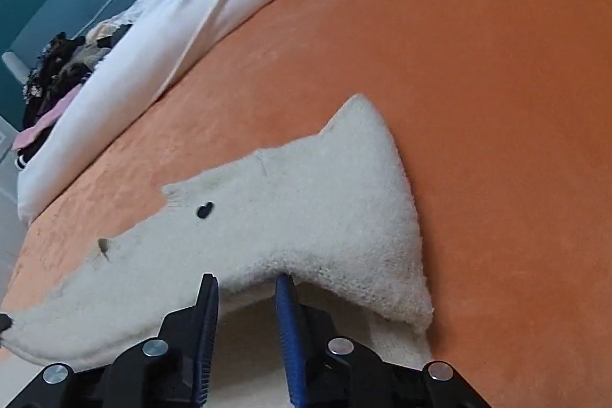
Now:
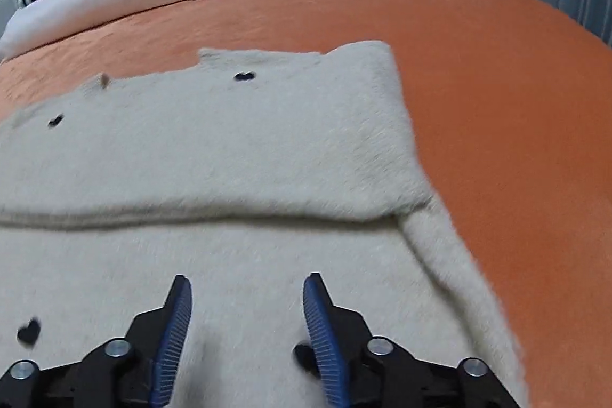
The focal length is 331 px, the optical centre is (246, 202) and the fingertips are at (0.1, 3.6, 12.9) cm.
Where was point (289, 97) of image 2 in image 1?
[245, 221]
